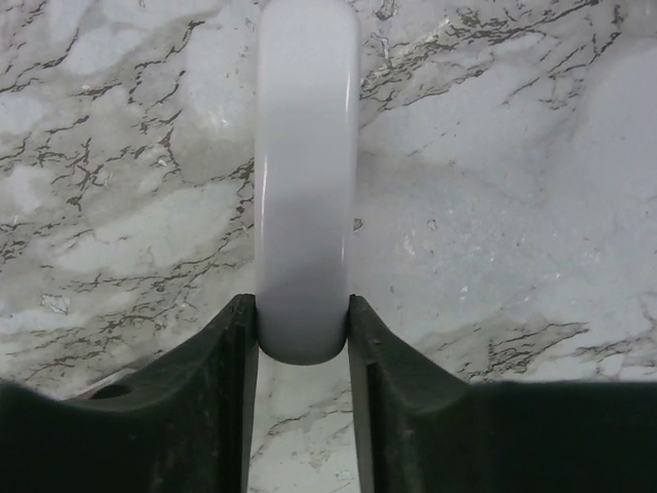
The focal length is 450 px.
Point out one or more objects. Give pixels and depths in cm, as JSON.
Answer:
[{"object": "stapler", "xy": [306, 175], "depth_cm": 12.0}]

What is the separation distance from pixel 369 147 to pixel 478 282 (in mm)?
67

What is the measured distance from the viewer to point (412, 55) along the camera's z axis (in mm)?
150

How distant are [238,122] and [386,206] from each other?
60 mm

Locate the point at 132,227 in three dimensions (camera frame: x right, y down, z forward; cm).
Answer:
(-7.3, -0.7, 16.4)

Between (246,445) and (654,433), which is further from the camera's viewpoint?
(246,445)

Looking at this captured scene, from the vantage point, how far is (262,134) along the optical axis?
118mm

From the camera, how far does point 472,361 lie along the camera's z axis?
0.180 meters

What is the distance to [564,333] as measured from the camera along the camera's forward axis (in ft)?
0.582

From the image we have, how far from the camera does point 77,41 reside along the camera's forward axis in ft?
0.483

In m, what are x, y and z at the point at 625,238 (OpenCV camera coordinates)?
(0.111, -0.003, 0.167)

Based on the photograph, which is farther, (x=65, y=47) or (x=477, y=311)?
(x=477, y=311)

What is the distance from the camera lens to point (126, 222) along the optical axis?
164mm

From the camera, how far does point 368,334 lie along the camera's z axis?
107mm

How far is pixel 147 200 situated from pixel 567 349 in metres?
0.173

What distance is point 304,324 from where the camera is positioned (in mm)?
131

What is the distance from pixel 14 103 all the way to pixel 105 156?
0.115 feet

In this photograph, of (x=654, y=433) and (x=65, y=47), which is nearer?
(x=654, y=433)
